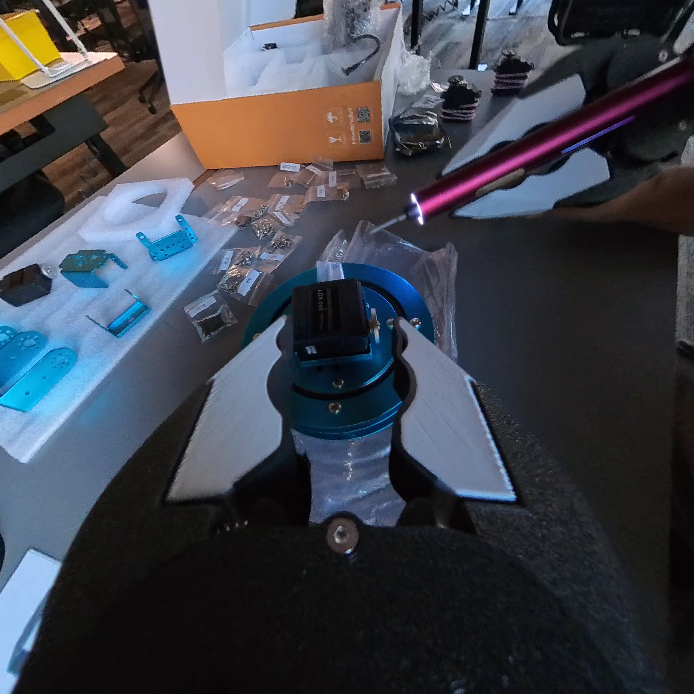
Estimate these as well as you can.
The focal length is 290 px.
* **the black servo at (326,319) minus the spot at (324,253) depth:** -170 millimetres
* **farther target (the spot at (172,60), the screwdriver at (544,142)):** the spot at (172,60)
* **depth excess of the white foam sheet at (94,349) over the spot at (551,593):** 251 millimetres
